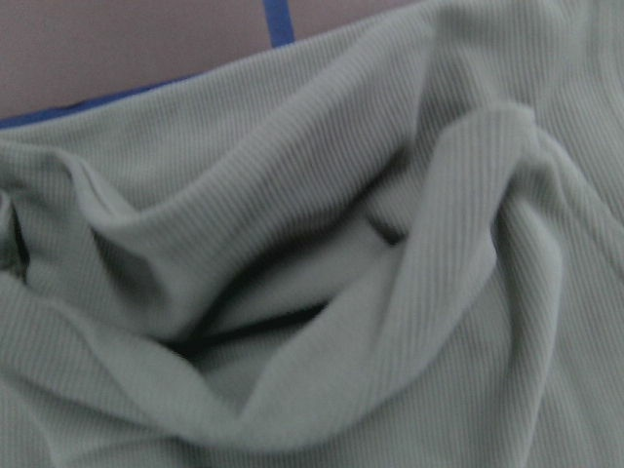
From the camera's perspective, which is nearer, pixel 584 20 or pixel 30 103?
pixel 584 20

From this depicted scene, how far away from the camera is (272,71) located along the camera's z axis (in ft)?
0.589

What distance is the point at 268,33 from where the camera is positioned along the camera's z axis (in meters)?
0.183

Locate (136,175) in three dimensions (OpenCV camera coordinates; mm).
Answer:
(-70, -22, 178)

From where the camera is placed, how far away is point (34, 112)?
0.189 meters

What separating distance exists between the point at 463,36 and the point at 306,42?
2.34 inches

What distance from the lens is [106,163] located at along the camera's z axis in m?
0.181

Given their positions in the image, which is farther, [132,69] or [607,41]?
[132,69]

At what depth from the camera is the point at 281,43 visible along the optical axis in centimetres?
18.2

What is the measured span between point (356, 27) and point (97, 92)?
0.357 feet

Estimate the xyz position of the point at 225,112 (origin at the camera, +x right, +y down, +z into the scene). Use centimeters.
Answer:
(-3.5, -4.8, 18.0)

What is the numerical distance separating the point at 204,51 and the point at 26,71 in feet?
0.252

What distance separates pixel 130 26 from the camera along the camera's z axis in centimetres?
18.7

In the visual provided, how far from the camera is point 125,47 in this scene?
0.187 metres

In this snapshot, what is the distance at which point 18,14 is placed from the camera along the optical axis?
0.624 feet

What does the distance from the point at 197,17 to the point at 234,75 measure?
0.099 ft

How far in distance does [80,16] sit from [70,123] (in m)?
0.047

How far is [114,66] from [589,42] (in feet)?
0.609

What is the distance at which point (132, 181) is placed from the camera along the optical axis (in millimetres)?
177

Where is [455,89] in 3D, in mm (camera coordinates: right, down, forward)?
(53, -53, 166)
